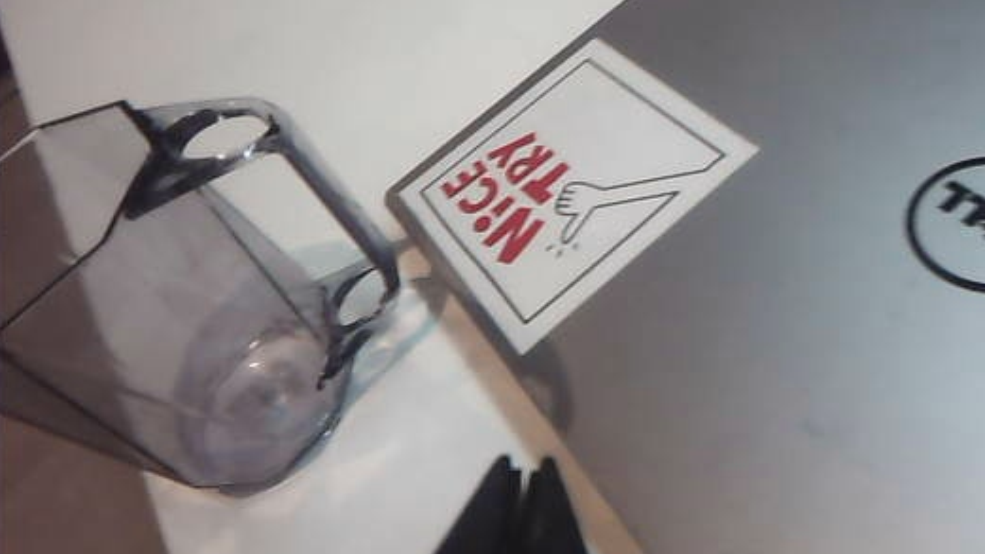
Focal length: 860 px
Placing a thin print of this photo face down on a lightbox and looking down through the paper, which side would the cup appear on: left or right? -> Right
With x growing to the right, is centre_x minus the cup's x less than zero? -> No
